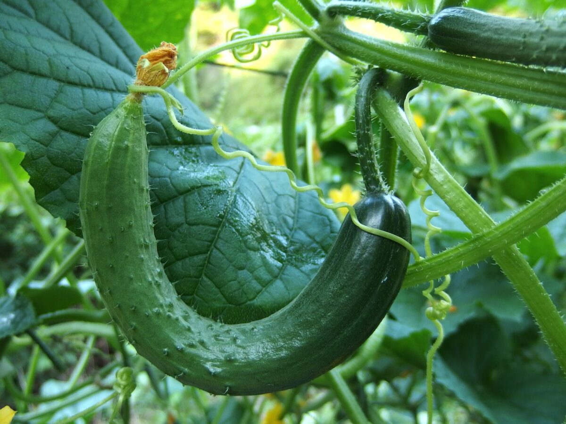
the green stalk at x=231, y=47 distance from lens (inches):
16.0
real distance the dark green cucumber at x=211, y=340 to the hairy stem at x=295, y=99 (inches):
6.8
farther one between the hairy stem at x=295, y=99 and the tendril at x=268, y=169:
hairy stem
